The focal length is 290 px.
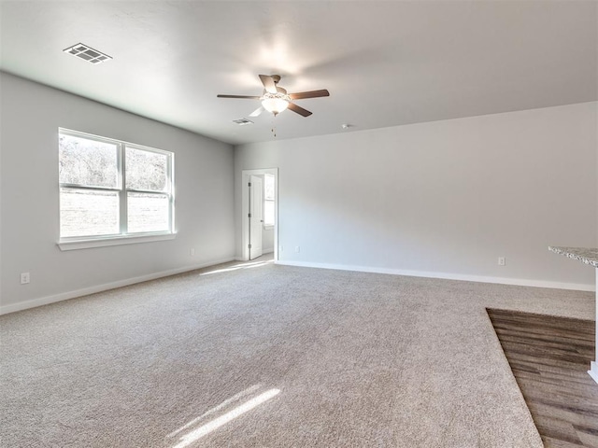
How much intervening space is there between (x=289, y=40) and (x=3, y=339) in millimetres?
3706

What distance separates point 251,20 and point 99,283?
3.99 metres

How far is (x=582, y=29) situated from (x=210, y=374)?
13.1ft

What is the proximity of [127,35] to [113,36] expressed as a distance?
124 mm

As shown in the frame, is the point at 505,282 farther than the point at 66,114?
Yes

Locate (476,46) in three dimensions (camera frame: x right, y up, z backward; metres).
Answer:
(1.61, 1.61, -2.62)

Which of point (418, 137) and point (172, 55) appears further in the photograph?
point (418, 137)

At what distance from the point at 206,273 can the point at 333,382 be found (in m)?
3.86

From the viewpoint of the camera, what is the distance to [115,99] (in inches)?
154

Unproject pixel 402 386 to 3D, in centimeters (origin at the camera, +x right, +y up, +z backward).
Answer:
(69, -108, -192)

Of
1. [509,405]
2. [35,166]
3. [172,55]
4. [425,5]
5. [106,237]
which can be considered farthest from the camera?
[106,237]

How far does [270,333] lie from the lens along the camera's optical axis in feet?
9.06

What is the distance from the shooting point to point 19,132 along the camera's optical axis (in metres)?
3.31

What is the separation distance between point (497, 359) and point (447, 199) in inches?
125

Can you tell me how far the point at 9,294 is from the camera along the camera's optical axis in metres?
3.28

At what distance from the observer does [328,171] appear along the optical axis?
576cm

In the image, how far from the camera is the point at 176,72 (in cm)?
312

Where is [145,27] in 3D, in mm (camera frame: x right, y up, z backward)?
(-1257, 1609, -2365)

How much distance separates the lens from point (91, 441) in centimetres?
147

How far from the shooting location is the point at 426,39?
2.53 metres

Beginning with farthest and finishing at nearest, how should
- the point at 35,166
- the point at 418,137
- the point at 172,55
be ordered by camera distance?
the point at 418,137, the point at 35,166, the point at 172,55

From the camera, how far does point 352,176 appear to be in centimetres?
556

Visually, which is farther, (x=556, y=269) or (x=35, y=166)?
(x=556, y=269)
